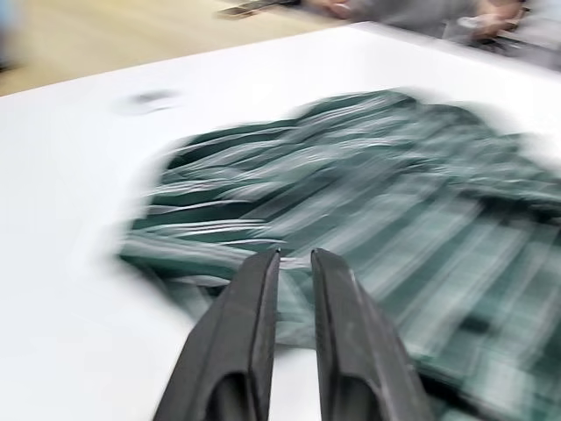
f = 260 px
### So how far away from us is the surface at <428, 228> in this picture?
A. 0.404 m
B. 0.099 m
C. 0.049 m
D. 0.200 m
D. 0.200 m

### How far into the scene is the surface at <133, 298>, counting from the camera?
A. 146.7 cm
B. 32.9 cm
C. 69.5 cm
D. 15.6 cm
D. 15.6 cm

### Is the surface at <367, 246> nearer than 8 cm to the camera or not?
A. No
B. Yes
A. No

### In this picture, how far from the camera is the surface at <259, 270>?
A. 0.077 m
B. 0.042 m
A. 0.077 m

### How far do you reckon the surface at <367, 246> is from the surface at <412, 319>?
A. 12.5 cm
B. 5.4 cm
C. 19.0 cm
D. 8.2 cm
B. 5.4 cm

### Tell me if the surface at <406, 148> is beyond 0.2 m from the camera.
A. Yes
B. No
A. Yes

